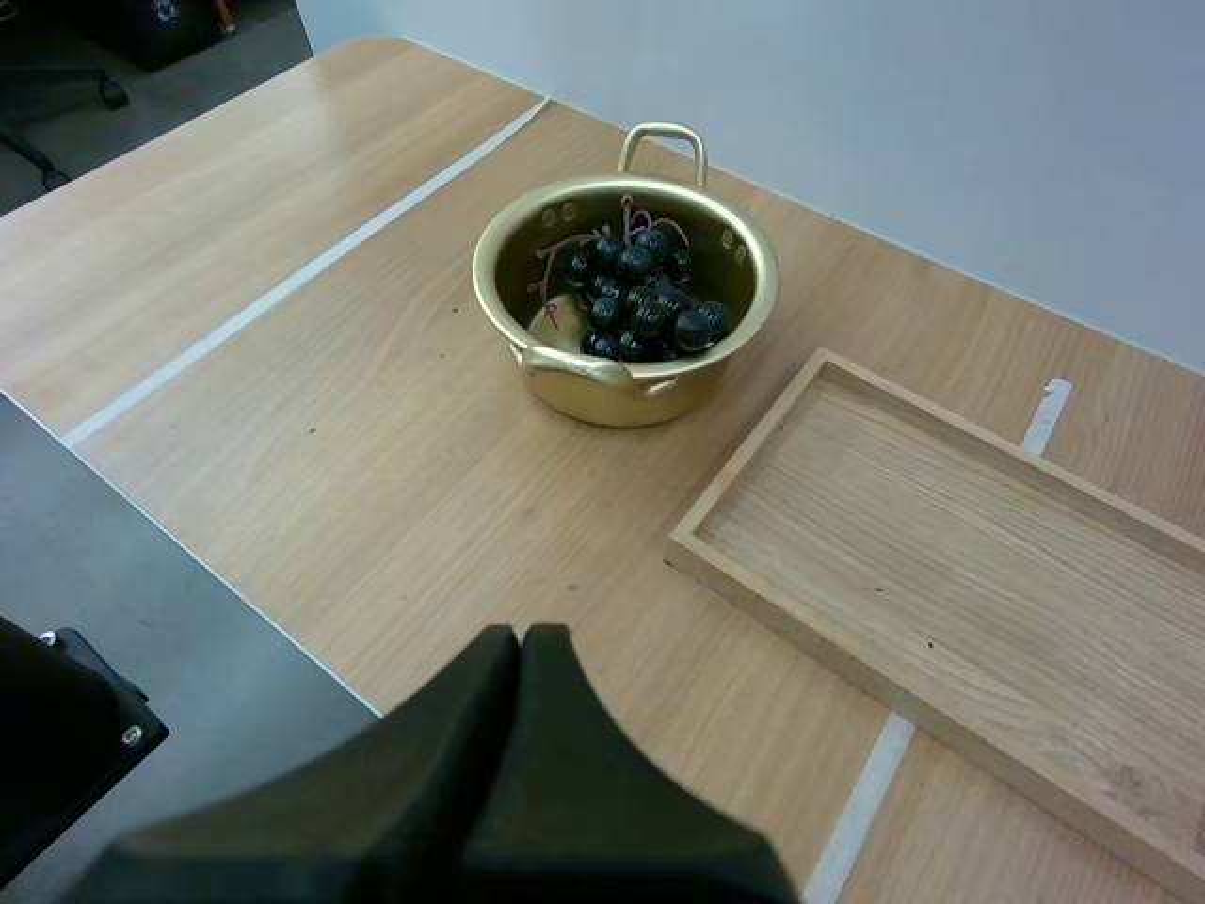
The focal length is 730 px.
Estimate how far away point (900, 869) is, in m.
0.293
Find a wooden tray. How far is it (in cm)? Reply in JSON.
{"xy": [1019, 611], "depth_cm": 35.0}
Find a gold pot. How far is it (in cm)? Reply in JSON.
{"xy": [735, 274], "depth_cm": 42.8}
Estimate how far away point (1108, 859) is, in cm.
29.6
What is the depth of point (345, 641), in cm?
34.4
